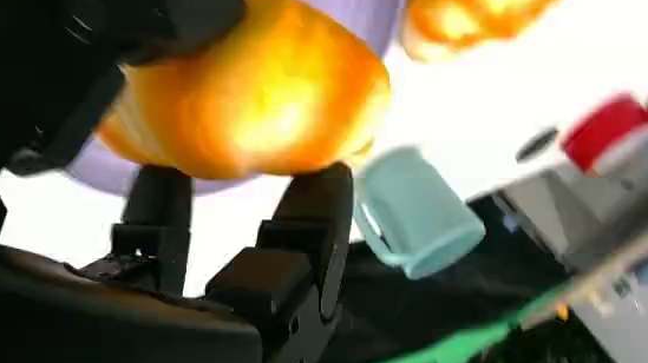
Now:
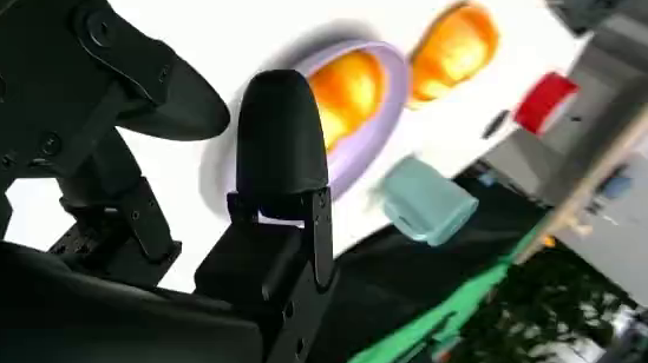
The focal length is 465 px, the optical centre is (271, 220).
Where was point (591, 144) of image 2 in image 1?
[637, 217]
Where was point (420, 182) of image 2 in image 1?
[415, 184]
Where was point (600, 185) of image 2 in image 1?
[636, 264]
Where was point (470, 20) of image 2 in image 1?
out of view
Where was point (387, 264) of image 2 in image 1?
[370, 290]
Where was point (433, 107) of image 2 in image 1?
[455, 81]
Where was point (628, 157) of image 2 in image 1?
out of view
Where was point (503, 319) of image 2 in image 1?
out of view
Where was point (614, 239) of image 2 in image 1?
[636, 327]
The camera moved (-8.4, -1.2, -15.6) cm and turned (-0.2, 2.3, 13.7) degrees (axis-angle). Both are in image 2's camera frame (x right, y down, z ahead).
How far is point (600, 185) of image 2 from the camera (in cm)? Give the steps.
In image 1: (636, 264)
Lens distortion: small
Without the rotation = (636, 264) rotated by (0.2, -2.3, -13.7) degrees = (607, 178)
Shift in x = 607 - 600 = 7 px, too small to triangulate
Estimated depth ≈ 207.8 cm
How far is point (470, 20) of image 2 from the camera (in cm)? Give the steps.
In image 1: out of view, so can't triangulate
Estimated depth ≈ 39.5 cm
